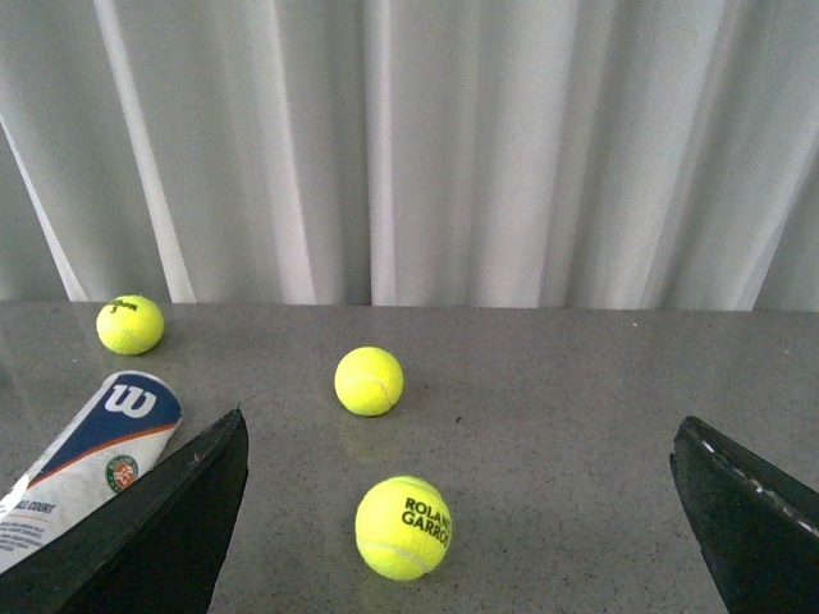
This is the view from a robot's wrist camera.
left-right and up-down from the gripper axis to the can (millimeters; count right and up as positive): (-243, -219)
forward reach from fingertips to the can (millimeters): 226
